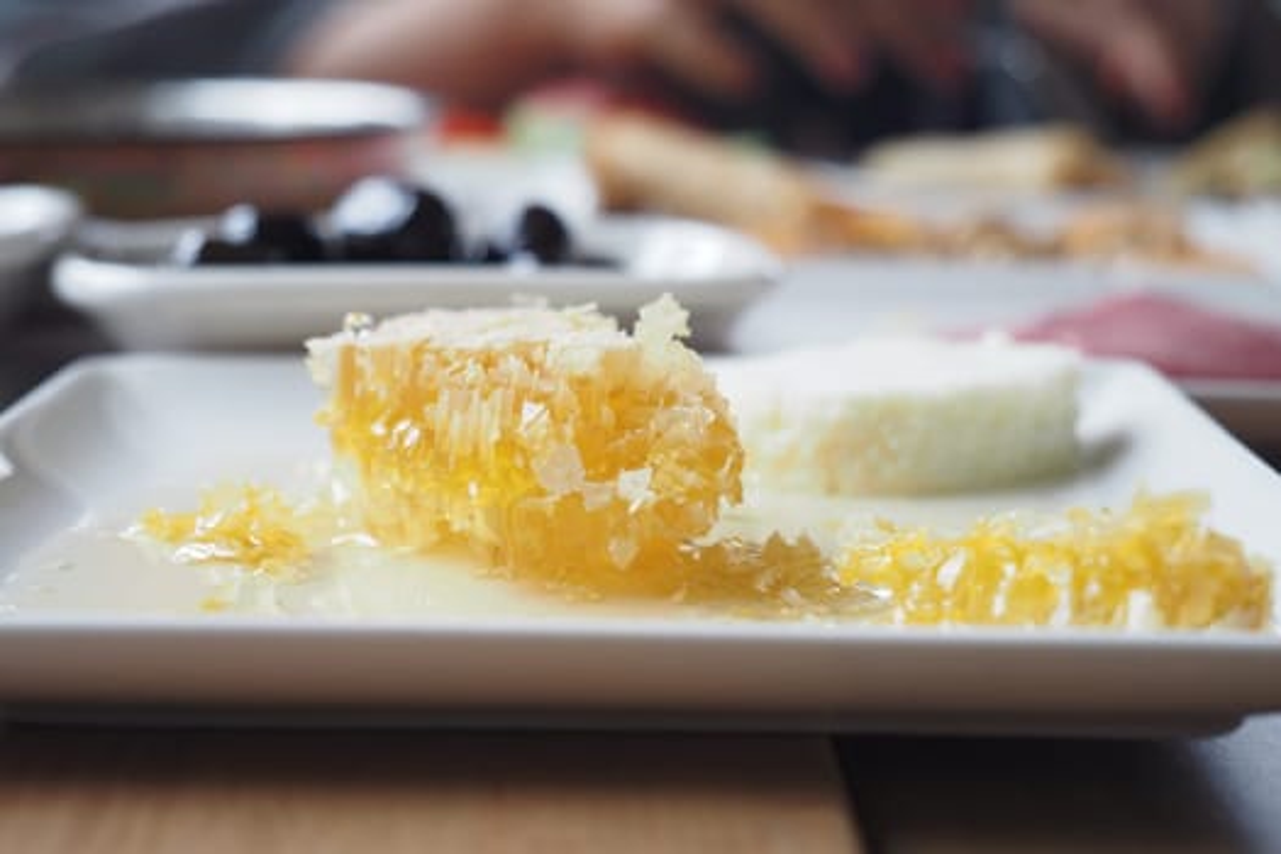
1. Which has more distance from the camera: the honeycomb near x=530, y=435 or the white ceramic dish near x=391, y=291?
The white ceramic dish
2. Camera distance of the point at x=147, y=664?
32.6 cm
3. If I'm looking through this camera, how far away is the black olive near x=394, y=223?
53.9 cm
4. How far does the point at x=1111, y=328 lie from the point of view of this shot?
50.5 cm
